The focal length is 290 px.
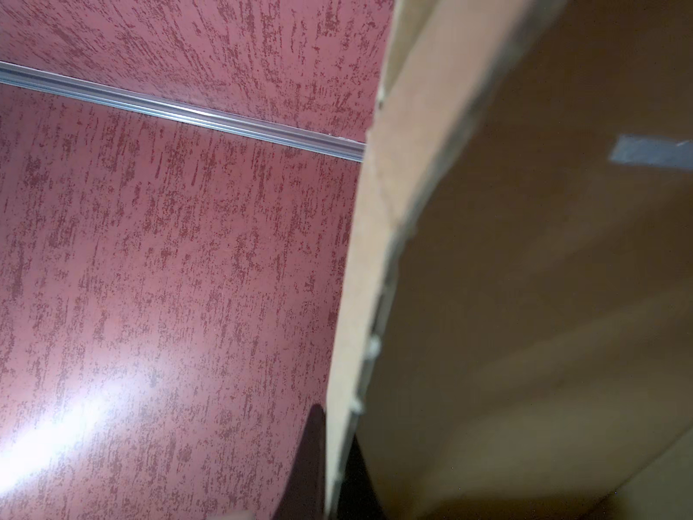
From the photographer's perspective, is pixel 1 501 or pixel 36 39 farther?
pixel 1 501

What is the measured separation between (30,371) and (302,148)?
81.3cm

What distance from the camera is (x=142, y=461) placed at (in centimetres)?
67.1

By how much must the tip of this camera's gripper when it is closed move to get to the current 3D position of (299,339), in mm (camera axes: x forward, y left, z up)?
(652, 114, -142)

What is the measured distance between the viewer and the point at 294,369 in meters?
0.74

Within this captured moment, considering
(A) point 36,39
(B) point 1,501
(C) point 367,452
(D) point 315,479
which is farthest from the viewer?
(B) point 1,501

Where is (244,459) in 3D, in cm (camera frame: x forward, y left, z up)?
(71.7, 25.5, -46.3)

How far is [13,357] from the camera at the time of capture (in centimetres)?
61.7

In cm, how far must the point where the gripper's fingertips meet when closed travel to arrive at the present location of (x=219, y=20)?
52.7

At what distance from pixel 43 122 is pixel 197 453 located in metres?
0.83

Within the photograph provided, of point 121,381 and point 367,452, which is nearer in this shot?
point 367,452

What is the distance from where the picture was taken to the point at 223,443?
70.7 centimetres

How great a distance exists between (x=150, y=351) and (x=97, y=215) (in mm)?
334

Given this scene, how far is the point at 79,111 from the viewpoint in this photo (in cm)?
64.9

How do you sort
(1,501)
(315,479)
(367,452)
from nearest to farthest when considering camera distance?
(315,479)
(367,452)
(1,501)

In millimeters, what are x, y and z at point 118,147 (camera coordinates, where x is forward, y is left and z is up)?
(666, 561, 259)

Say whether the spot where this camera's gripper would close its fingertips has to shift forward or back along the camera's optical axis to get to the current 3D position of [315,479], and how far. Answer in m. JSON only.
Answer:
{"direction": "back", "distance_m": 0.031}

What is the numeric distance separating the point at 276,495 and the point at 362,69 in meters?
0.91

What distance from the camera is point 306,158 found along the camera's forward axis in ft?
2.49

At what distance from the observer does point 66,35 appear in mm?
476

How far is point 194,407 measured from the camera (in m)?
0.69

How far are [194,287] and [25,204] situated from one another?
1.411 ft

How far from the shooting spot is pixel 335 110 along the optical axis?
0.62 metres

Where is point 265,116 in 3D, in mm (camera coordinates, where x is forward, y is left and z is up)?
(687, 200, 327)

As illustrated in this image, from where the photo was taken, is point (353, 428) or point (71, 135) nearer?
point (353, 428)

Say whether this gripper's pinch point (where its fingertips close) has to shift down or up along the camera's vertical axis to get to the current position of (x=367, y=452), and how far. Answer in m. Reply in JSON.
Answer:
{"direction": "down", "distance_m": 0.041}

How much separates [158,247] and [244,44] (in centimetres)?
47.8
